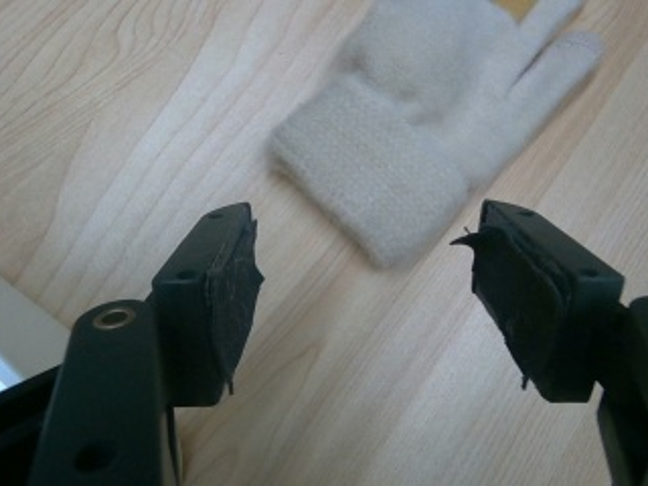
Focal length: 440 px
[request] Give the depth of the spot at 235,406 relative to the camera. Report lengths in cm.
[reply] 16.1 cm.
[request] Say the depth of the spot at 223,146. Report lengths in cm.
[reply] 18.8 cm.
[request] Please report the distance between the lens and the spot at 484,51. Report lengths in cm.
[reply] 20.1 cm.
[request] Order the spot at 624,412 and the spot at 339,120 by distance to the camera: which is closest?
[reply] The spot at 624,412.
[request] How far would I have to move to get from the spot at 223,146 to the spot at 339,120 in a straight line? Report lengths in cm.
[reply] 5.1 cm.
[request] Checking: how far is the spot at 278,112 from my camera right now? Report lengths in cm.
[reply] 19.5 cm.
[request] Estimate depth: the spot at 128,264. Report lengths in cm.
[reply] 17.1 cm.
